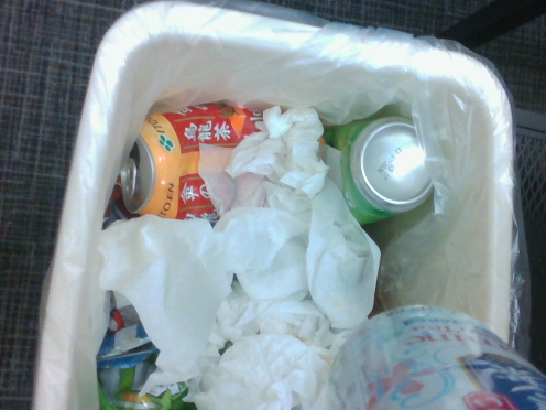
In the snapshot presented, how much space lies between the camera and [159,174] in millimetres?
422

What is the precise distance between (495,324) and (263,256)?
5.73 inches

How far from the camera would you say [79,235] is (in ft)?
1.036

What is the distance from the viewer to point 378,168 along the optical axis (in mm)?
424

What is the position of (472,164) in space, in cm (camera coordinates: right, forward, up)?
(11.6, 38.7, 2.3)

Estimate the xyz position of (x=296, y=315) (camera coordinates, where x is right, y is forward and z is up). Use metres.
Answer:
(0.015, 0.431, -0.071)

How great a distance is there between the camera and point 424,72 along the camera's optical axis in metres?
0.373

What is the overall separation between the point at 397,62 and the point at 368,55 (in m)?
0.017

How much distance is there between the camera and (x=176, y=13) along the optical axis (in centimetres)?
33.3

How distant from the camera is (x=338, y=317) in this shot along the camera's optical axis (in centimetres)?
43.0

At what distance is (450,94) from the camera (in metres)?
0.380

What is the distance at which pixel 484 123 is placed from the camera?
0.376 meters

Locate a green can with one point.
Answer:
(385, 170)

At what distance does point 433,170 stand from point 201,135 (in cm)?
15.1

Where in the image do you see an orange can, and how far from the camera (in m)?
(178,163), 0.427 m

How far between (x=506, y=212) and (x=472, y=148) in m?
0.042
